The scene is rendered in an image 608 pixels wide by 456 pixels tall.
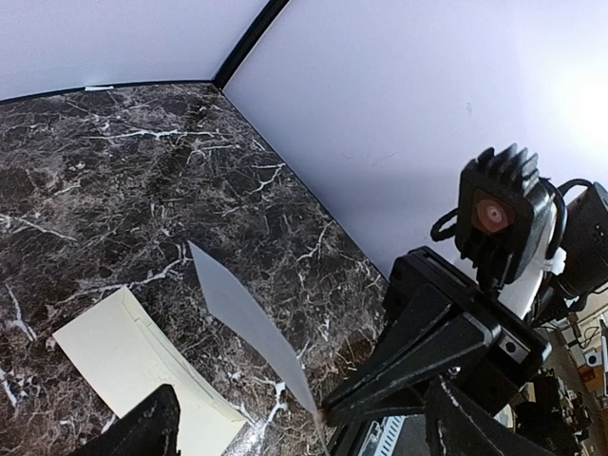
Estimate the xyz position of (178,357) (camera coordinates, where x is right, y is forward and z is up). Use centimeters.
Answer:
(-13.6, 34.1, -14.8)

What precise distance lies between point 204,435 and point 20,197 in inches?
14.32

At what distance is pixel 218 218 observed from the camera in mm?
521

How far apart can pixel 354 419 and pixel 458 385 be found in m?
0.06

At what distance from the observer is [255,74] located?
0.80m

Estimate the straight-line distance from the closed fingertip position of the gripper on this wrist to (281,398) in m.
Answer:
0.35

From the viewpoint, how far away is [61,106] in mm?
414

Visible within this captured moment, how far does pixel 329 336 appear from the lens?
0.52 meters

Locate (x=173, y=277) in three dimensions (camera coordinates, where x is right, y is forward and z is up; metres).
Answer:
(-0.161, 0.404, -0.064)

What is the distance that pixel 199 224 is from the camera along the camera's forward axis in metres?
0.49

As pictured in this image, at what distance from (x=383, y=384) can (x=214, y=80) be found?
0.89 metres

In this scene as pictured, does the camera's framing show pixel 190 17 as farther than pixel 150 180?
Yes

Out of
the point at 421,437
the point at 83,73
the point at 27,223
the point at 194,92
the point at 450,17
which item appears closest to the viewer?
the point at 27,223

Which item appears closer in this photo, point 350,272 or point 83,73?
point 83,73

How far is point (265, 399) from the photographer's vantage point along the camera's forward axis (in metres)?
0.38

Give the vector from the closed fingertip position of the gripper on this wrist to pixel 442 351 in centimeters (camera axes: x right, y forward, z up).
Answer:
(6.2, 3.5, 0.0)

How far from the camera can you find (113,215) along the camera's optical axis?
0.39 m

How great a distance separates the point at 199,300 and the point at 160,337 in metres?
0.08

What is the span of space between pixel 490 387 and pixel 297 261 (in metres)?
0.46

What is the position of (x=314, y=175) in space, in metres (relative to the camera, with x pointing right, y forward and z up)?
(0.048, 0.815, 0.136)

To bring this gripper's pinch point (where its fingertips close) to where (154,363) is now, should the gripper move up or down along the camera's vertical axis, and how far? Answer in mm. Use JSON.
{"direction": "down", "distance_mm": 94}

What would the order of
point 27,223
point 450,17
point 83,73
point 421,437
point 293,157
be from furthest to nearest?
point 293,157, point 450,17, point 421,437, point 83,73, point 27,223

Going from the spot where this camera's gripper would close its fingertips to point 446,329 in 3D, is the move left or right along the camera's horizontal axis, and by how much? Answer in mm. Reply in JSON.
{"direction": "right", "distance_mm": 67}

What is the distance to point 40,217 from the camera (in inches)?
12.46

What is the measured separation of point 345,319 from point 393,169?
14.15 inches

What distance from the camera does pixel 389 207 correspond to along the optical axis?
2.465ft

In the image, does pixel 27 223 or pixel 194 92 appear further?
pixel 194 92
